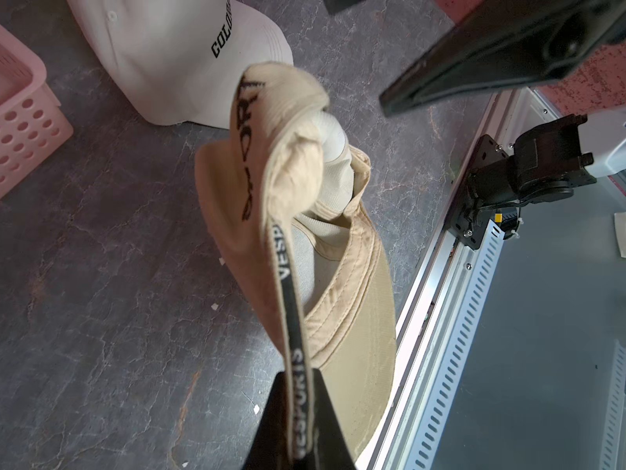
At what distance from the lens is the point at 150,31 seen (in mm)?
221

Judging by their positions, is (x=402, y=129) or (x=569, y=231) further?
(x=569, y=231)

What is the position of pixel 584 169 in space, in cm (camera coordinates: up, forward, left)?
(6.9, 31.4, -30.3)

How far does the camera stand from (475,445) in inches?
15.52

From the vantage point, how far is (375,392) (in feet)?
0.62

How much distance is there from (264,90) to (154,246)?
0.26 meters

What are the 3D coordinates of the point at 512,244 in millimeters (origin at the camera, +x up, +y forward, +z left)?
(-15, 487, -350)

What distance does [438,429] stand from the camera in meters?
0.37

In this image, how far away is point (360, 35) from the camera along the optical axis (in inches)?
17.02

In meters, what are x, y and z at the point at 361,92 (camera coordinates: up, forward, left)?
(0.208, 0.415, -0.075)

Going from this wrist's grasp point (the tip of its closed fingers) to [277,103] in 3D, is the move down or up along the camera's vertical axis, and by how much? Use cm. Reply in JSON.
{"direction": "up", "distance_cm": 8.5}

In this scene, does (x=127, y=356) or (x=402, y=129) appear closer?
(x=127, y=356)

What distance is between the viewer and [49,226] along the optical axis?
243 millimetres

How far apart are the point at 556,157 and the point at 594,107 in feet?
1.34

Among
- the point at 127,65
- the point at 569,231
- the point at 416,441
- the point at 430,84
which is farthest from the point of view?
the point at 569,231

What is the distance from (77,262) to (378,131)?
413mm

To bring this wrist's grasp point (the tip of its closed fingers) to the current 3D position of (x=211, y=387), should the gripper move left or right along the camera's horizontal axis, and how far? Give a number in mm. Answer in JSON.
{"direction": "left", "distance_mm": 104}

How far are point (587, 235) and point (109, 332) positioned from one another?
2.748ft

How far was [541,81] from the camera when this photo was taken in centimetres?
12.0

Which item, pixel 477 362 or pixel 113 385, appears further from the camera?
pixel 477 362

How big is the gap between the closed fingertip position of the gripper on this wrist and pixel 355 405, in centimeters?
9.9

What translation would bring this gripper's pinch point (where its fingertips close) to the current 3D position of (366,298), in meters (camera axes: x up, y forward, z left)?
(0.007, 0.099, -0.043)

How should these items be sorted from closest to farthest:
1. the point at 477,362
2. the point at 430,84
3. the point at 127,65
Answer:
the point at 430,84 < the point at 127,65 < the point at 477,362

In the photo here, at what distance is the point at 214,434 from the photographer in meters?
0.27

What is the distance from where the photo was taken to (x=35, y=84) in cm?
18.8

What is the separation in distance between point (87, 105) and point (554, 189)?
0.55 meters

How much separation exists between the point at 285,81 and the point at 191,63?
249 mm
